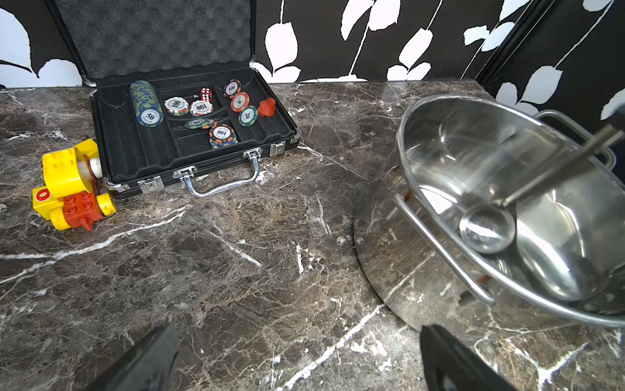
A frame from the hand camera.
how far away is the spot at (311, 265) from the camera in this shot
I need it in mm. 346 millimeters.
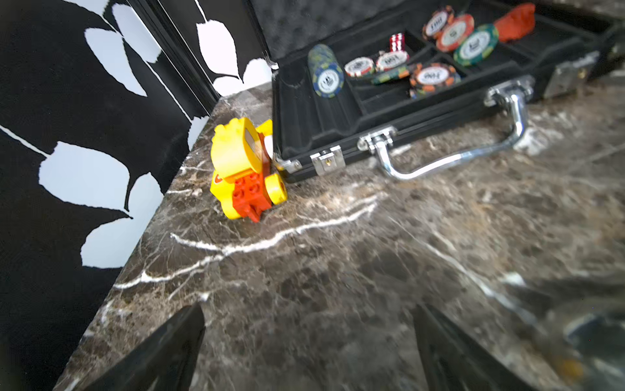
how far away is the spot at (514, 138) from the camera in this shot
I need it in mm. 170 millimeters.
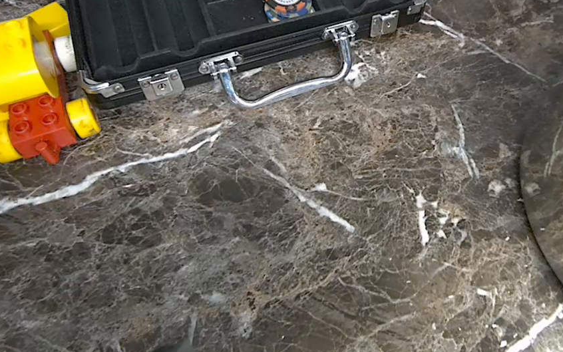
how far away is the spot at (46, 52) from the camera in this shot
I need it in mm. 376 millimeters.
